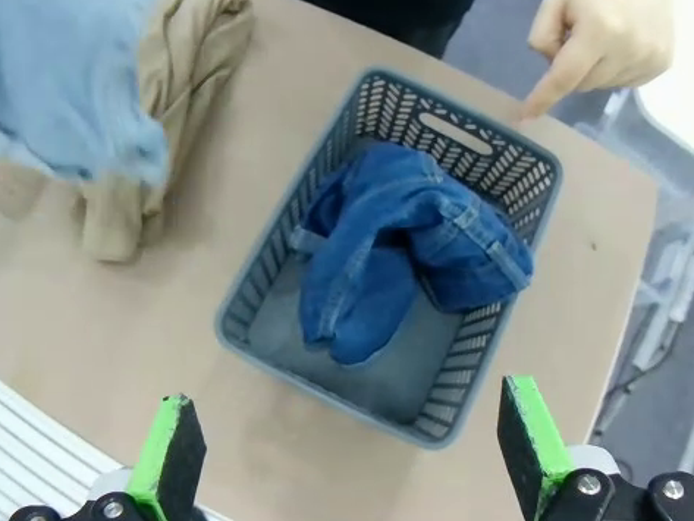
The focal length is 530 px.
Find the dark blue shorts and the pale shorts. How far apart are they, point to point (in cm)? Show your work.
Dark blue shorts: at (396, 259), depth ≈ 48.2 cm
Pale shorts: at (38, 38), depth ≈ 23.0 cm
Offset in the image plane ≈ 23.4 cm
Depth offset = 48.2 − 23.0 = 25.2 cm
Straight-line distance = √(offset in the image plane² + depth offset²) = √(23.4² + 25.2²) = 34.4 cm
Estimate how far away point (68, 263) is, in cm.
53.1
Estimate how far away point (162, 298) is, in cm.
53.9
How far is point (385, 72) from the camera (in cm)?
49.6
